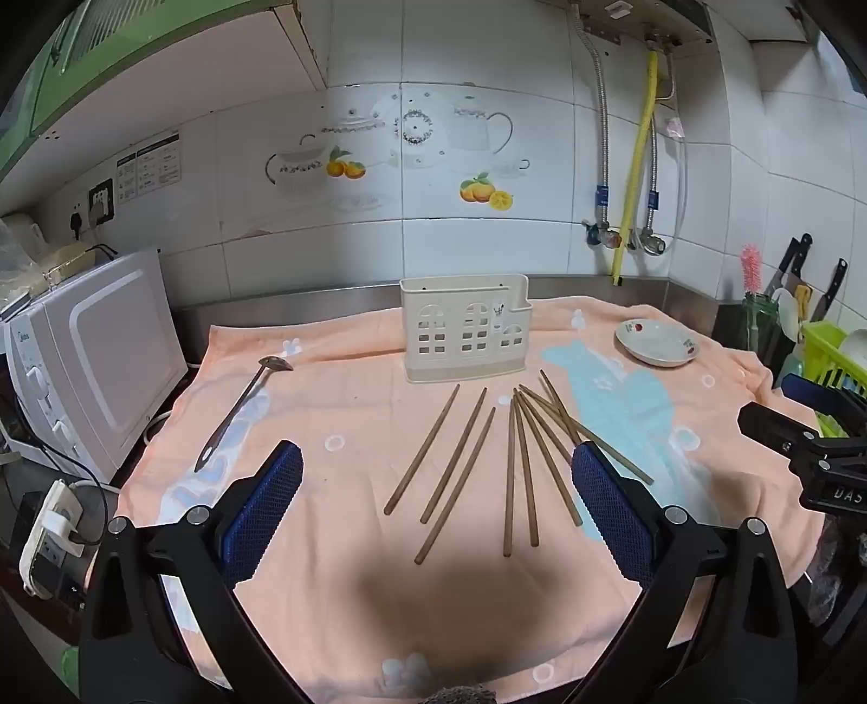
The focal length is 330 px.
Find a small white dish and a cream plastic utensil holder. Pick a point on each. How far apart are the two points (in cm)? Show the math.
Small white dish: at (657, 343), depth ~ 58.4 cm
Cream plastic utensil holder: at (467, 326), depth ~ 46.7 cm
Difference across the image ~ 41.4 cm
Depth difference = 58.4 - 46.7 = 11.7 cm
Distance = sqrt(difference across the image**2 + depth difference**2) = sqrt(41.4**2 + 11.7**2) = 43.0 cm
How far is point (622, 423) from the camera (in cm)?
39.5
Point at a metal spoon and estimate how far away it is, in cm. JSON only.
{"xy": [269, 363], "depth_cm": 48.1}
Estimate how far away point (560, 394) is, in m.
0.465
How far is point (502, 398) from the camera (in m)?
0.462
